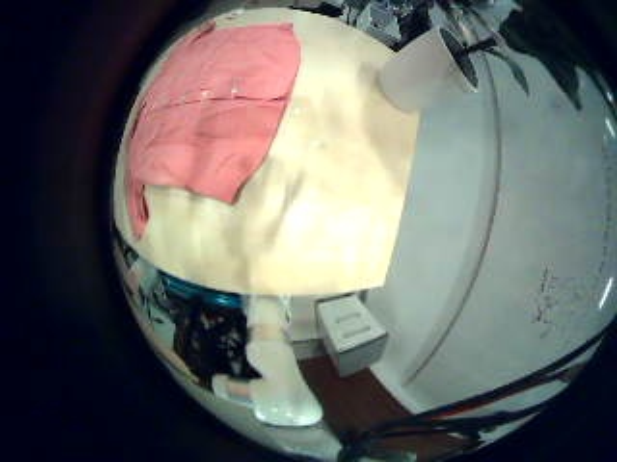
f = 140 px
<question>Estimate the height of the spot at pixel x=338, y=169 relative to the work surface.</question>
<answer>It's 0.0 cm up.</answer>
